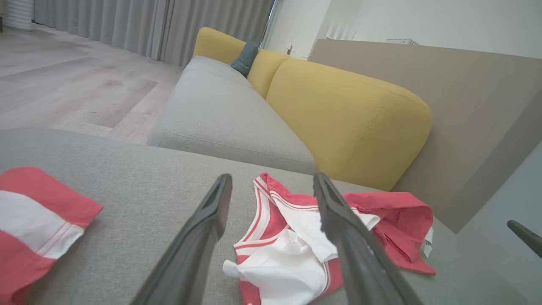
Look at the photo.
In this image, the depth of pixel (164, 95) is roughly 1.81 m.
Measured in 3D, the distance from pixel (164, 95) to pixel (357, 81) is 1.66 m.
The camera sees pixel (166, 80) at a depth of 2.30 m.
